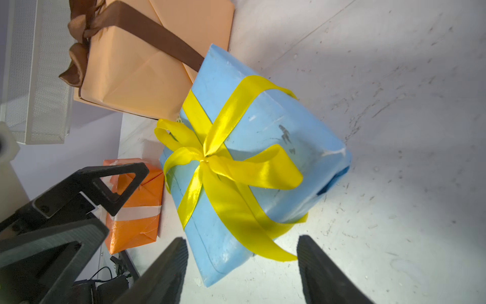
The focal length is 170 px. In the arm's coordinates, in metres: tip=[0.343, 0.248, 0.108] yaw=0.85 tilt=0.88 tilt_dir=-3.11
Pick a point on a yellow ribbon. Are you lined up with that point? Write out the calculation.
Yellow ribbon: pixel (225, 176)
Spot straight below the gripper: (248, 241)
Gap right in the picture ~ -0.018 m
Gap up in the picture ~ 0.034 m
Picture right, in the arm's axes = (cos(yaw), sin(yaw)) = (cos(0.85), sin(0.85)) = (0.660, 0.751)
Picture up, in the arm's axes = (-sin(yaw), cos(yaw)) = (-0.751, 0.660)
Move = gap right * picture right + gap up * picture up = -0.018 * (0.660, 0.751) + 0.034 * (-0.751, 0.660) = (-0.037, 0.009) m
Target = tip + move = (0.343, 0.248) + (-0.037, 0.009) = (0.306, 0.257) m
Length of the move = sqrt((-0.037)**2 + 0.009**2) = 0.038 m
Lined up (within 0.02 m)? 0.038 >= 0.02, so no
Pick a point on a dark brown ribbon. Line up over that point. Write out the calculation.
Dark brown ribbon: pixel (119, 15)
Spot straight below the gripper: (248, 241)
Gap right in the picture ~ -0.107 m
Gap up in the picture ~ 0.168 m
Picture right, in the arm's axes = (cos(yaw), sin(yaw)) = (cos(0.85), sin(0.85)) = (0.660, 0.751)
Picture up, in the arm's axes = (-sin(yaw), cos(yaw)) = (-0.751, 0.660)
Move = gap right * picture right + gap up * picture up = -0.107 * (0.660, 0.751) + 0.168 * (-0.751, 0.660) = (-0.197, 0.031) m
Target = tip + move = (0.343, 0.248) + (-0.197, 0.031) = (0.146, 0.279) m
Length of the move = sqrt((-0.197)**2 + 0.031**2) = 0.199 m
Lined up before the move (within 0.02 m)? 0.199 >= 0.02, so no
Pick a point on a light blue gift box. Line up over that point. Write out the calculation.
Light blue gift box: pixel (276, 120)
Spot straight below the gripper: (248, 241)
Gap right in the picture ~ 0.018 m
Gap up in the picture ~ 0.065 m
Picture right, in the arm's axes = (cos(yaw), sin(yaw)) = (cos(0.85), sin(0.85)) = (0.660, 0.751)
Picture up, in the arm's axes = (-sin(yaw), cos(yaw)) = (-0.751, 0.660)
Move = gap right * picture right + gap up * picture up = 0.018 * (0.660, 0.751) + 0.065 * (-0.751, 0.660) = (-0.037, 0.056) m
Target = tip + move = (0.343, 0.248) + (-0.037, 0.056) = (0.306, 0.304) m
Length of the move = sqrt((-0.037)**2 + 0.056**2) = 0.067 m
Lined up before the move (within 0.02 m)? 0.067 >= 0.02, so no
